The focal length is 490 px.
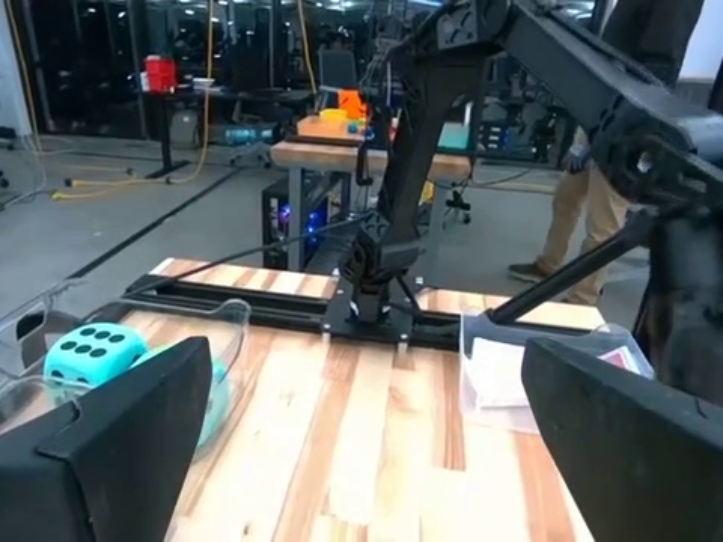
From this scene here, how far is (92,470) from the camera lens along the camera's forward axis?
0.060 metres

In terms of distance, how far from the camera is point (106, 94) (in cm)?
506.3

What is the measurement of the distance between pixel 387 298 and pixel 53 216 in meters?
3.807

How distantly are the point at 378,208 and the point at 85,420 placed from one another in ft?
1.871

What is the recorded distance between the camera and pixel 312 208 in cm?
248.3

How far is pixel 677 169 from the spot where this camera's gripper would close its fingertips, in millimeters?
285

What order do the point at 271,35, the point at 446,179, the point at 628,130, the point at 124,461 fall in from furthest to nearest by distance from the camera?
the point at 271,35
the point at 446,179
the point at 628,130
the point at 124,461

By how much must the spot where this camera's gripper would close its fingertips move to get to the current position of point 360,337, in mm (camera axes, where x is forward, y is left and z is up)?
(573, 5, -73)

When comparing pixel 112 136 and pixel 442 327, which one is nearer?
pixel 442 327

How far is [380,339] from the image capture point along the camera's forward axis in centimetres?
68.0

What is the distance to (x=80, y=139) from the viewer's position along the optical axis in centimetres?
529.7

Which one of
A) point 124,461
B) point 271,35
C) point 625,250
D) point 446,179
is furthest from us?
point 271,35

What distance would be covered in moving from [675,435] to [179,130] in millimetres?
5645

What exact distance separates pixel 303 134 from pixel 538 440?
71.38 inches

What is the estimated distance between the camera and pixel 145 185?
14.562 feet

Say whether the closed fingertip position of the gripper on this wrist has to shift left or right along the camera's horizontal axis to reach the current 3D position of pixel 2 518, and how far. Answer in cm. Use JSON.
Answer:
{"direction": "left", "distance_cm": 3.8}

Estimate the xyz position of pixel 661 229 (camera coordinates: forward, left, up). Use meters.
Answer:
(0.336, -0.199, 0.027)

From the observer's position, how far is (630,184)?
0.332m

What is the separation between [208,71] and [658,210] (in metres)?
4.867

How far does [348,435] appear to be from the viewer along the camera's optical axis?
1.731 ft

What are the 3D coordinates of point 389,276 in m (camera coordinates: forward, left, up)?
(0.676, -0.037, -0.007)

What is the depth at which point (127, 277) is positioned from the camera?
2.723 m

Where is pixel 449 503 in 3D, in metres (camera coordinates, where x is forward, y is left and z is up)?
(0.458, -0.081, -0.217)

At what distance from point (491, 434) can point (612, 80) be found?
369 millimetres

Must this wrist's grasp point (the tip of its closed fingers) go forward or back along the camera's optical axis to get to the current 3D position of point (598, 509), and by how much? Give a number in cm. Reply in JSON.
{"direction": "back", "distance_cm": 2.5}

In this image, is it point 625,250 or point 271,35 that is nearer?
point 625,250

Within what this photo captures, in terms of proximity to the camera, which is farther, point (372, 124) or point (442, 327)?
point (372, 124)
